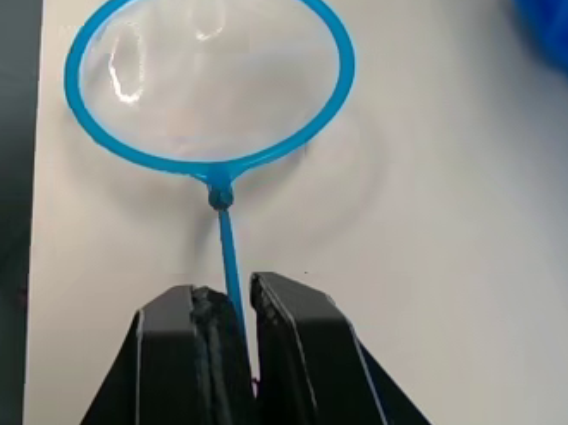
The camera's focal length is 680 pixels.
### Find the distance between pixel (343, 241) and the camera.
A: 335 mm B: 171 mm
B

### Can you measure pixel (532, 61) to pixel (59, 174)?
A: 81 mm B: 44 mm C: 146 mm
C

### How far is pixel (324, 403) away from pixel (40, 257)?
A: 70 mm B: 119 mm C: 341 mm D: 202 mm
B

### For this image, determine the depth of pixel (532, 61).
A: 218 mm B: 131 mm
A

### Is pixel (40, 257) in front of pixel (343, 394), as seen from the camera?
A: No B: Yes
A

